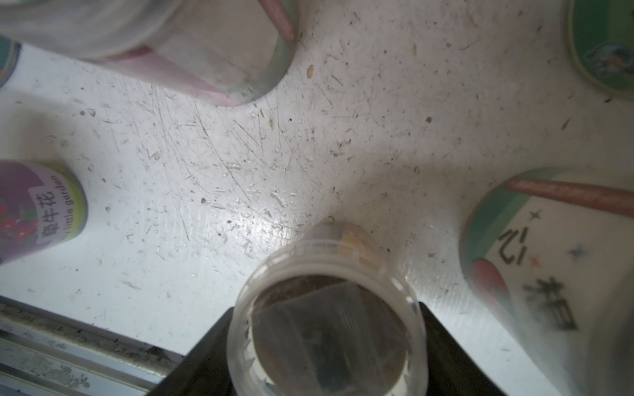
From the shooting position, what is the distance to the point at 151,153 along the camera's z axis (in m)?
0.14

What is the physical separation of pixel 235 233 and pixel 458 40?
16.2 centimetres

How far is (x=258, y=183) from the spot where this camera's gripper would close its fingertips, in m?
0.08

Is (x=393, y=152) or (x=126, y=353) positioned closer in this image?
(x=393, y=152)

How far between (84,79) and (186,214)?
0.322 feet

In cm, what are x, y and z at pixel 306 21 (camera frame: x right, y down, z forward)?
(-0.8, -8.7, 12.0)

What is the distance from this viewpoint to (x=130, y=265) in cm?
15.3

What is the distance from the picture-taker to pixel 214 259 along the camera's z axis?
146 millimetres

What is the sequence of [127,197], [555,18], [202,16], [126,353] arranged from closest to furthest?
[202,16] → [555,18] → [127,197] → [126,353]

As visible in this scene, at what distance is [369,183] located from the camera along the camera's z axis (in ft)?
0.42

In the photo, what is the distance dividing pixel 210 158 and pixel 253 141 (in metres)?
0.03

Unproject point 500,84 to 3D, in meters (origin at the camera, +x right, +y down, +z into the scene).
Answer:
(0.093, -0.053, 0.115)

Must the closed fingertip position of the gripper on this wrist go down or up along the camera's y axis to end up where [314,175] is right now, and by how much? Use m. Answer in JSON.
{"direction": "up", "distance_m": 0.061}

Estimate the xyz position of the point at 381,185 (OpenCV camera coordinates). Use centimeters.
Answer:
(3.4, -0.4, 12.9)

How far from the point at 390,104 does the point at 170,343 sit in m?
0.21

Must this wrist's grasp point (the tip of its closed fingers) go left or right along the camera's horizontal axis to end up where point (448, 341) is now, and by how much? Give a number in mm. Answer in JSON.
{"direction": "right", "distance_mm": 35}

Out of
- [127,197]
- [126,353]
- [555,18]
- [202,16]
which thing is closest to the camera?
[202,16]

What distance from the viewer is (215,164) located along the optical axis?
13.6 cm

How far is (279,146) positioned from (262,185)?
2.5 cm

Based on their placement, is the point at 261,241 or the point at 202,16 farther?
the point at 261,241

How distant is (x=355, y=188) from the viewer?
0.13 m

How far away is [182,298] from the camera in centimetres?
15.3

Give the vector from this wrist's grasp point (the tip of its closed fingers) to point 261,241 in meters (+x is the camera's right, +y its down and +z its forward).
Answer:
(-0.039, -0.022, 0.046)

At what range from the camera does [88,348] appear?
0.17 m

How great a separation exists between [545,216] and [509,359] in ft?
0.35

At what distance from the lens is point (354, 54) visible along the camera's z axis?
0.394 ft

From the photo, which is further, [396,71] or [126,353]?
[126,353]
